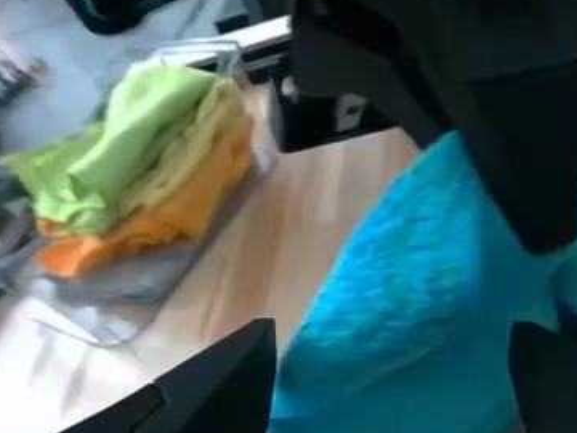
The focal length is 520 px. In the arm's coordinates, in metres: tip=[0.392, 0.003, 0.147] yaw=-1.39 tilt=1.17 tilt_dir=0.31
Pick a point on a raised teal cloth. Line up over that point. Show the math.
Raised teal cloth: at (419, 332)
Spot straight below the gripper: (403, 347)
Error right in the picture ≈ 0.006 m
Error up in the picture ≈ -0.008 m, after correcting for the viewing angle (in raw pixels, the point is above the landing spot)
Picture right, in the arm's axes = (cos(yaw), sin(yaw)) = (cos(-1.39), sin(-1.39)) = (0.180, -0.984)
Picture up, in the arm's axes = (-sin(yaw), cos(yaw)) = (0.984, 0.180)
Move = error right × picture right + error up × picture up = 0.006 × (0.180, -0.984) + (-0.008) × (0.984, 0.180) = (-0.007, -0.007) m
Goal = tip + move = (0.392, 0.003) + (-0.007, -0.007) = (0.385, -0.004) m
Distance to move = √((-0.007)² + (-0.007)²) = 0.010 m
Already lined up (within 0.02 m)? 0.010 < 0.02, so yes
